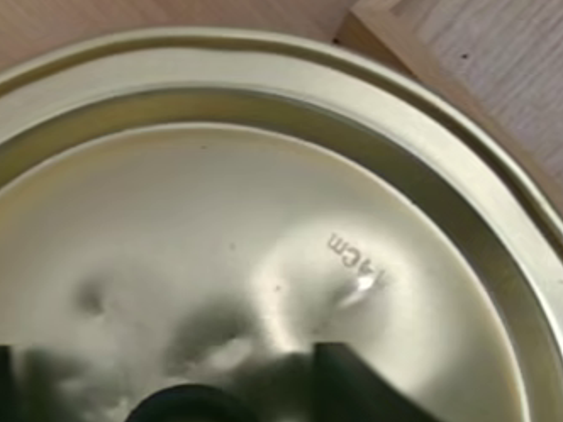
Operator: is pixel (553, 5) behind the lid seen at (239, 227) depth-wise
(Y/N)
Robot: Y
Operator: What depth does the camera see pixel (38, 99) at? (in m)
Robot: Maybe 0.128 m.
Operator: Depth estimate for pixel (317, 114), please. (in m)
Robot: Maybe 0.134 m.
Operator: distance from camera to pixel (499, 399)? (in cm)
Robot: I'd estimate 13.3 cm.
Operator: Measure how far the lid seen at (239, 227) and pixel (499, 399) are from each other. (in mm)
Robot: Close to 61 mm.
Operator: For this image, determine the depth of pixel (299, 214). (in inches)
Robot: About 5.3 in from the camera.
